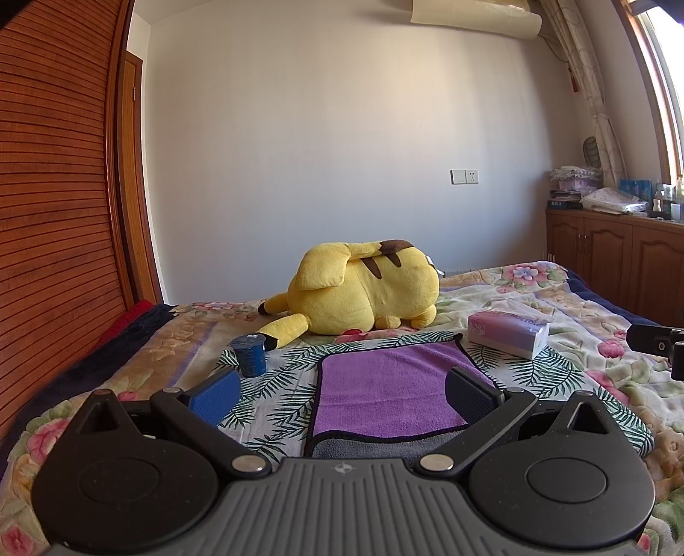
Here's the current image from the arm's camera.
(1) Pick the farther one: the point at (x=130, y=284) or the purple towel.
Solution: That's the point at (x=130, y=284).
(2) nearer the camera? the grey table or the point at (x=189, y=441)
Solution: I can't tell, because I don't see any grey table.
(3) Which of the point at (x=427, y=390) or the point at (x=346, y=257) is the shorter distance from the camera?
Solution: the point at (x=427, y=390)
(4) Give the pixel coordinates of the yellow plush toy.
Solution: (x=364, y=291)
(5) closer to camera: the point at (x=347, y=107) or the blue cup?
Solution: The blue cup is closest.
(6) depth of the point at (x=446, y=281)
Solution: About 101.5 cm.
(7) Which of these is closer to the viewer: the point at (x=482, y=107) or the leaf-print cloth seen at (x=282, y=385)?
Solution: The leaf-print cloth seen at (x=282, y=385), I think.
